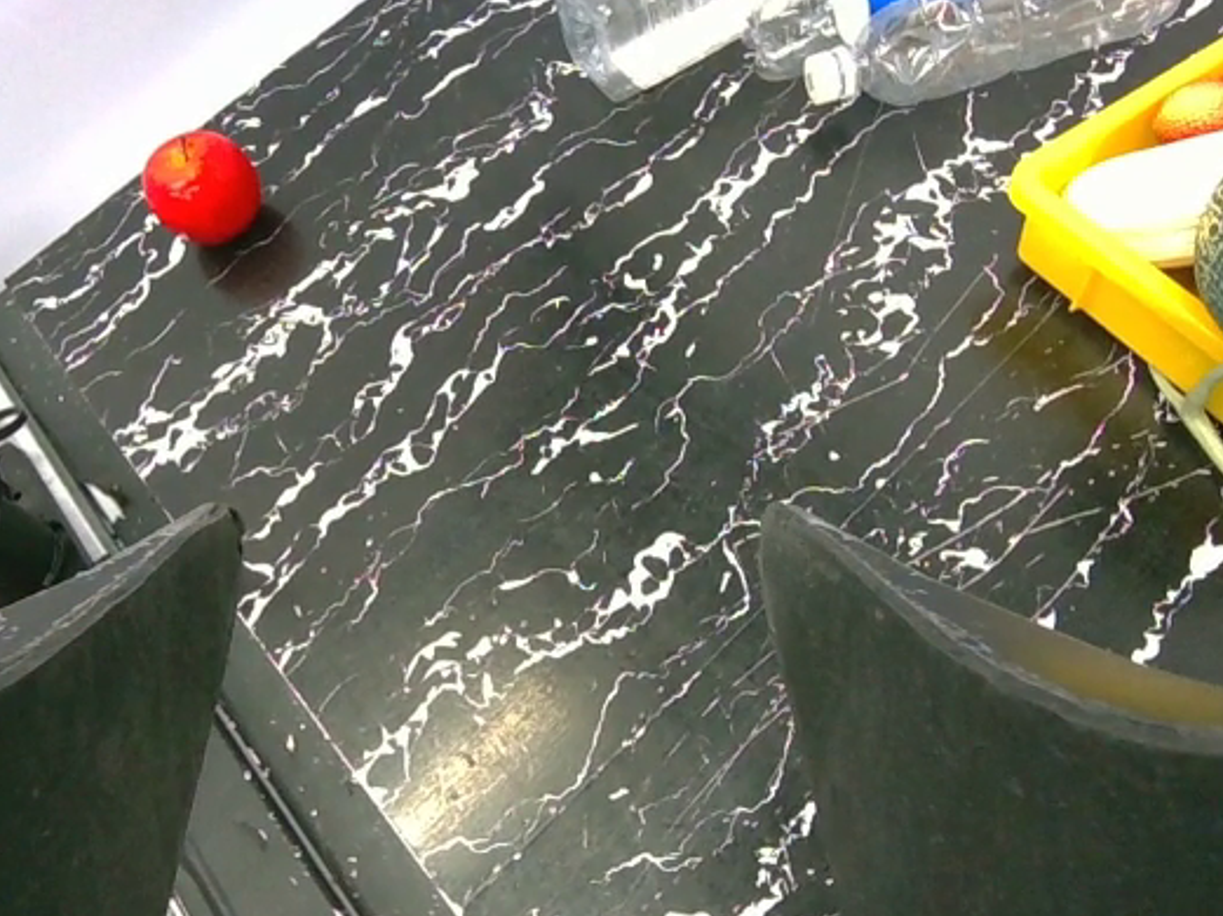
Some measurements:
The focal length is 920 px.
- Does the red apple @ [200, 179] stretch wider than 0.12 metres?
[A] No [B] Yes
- [A] No
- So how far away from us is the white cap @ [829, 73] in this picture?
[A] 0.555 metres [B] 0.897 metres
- [A] 0.555 metres
